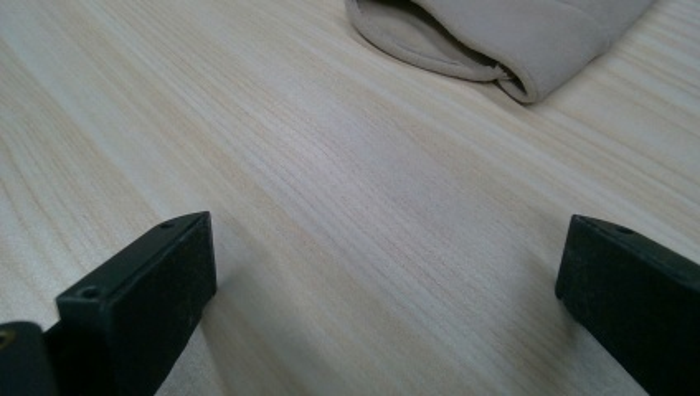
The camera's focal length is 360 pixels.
Operator: Estimate depth: the lengthwise glove at (502, 38). Measure in mm.
Robot: Maybe 132mm.
Operator: depth from camera for point (421, 17)
Measure in mm.
Robot: 149mm or so.
Operator: the depth at point (316, 50)? Measure in mm.
Robot: Point (316, 50) sits about 142mm away.
Operator: whether point (606, 332) is farther from the viewer than point (258, 284)
Robot: no
Operator: Give an estimate of the distance between the lengthwise glove at (502, 38) and point (606, 332). Measure in mm.
Robot: Straight line: 106mm.
Operator: Can you tell how far point (410, 218) is from the camera? Measure in mm.
Robot: Its depth is about 111mm.
Operator: how far apart point (433, 210) and point (316, 50)
Measure in mm.
Robot: 80mm
